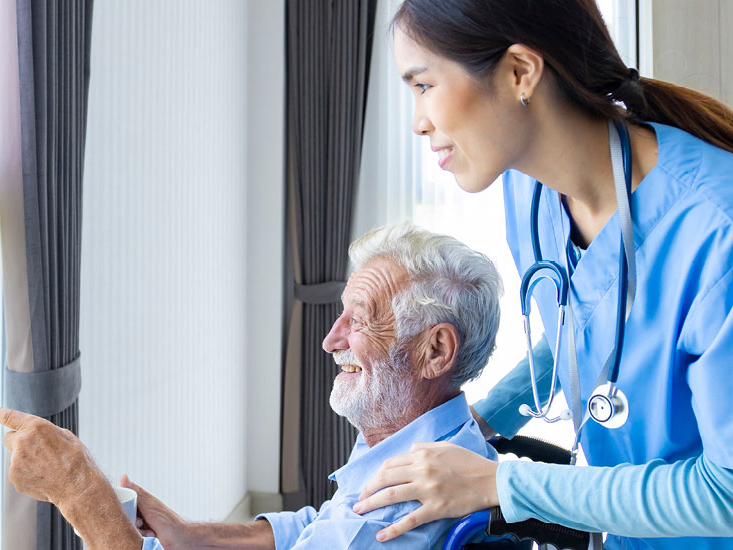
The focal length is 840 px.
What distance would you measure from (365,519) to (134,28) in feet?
5.27

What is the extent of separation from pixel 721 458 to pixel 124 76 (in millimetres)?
1749

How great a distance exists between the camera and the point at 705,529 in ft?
3.28

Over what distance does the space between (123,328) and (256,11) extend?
70.8 inches

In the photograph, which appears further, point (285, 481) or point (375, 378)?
point (285, 481)

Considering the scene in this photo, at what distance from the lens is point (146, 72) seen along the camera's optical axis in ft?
7.68

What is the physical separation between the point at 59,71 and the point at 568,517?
1250 millimetres

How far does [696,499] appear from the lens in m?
0.99

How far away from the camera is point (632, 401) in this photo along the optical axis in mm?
1174

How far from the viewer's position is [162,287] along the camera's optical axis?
2486 millimetres

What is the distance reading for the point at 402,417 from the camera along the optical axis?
54.6 inches

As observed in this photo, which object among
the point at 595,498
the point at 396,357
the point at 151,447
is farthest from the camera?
the point at 151,447

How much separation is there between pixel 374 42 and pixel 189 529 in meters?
2.60

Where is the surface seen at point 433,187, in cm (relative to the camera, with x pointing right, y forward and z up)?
(28, 363, 37)

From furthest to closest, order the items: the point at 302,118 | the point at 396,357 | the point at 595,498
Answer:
the point at 302,118 → the point at 396,357 → the point at 595,498

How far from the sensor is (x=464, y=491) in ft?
3.58

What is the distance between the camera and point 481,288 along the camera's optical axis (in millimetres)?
1403

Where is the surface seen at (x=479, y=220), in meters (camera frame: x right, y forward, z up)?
(0.47, 3.64, 0.23)

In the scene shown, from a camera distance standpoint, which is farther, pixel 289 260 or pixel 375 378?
pixel 289 260

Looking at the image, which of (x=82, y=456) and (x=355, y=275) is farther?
(x=355, y=275)

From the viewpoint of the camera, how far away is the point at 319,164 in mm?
3433

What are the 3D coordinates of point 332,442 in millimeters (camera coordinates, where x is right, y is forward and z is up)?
(-146, 3522, -705)

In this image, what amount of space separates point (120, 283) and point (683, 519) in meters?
1.57
